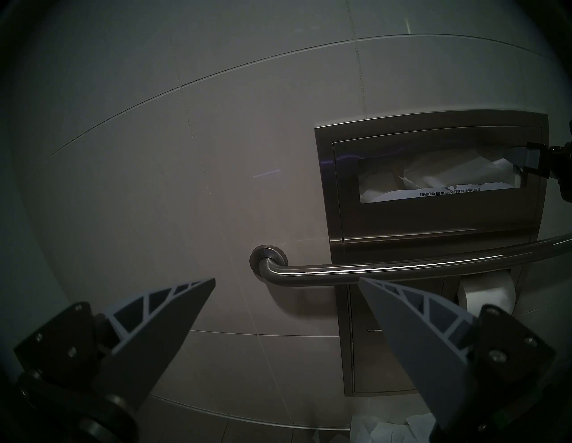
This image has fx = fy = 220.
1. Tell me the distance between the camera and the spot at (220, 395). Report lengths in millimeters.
778 millimetres or so.
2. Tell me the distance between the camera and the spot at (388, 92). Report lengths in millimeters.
302 millimetres or so.
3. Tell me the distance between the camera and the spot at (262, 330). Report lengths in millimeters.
557 millimetres or so.
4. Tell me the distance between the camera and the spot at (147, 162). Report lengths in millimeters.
419 millimetres or so.
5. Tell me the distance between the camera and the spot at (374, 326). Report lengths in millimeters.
476 millimetres or so.
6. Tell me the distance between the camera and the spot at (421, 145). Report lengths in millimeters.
317 millimetres or so.
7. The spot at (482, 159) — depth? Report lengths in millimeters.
Approximately 321 millimetres.
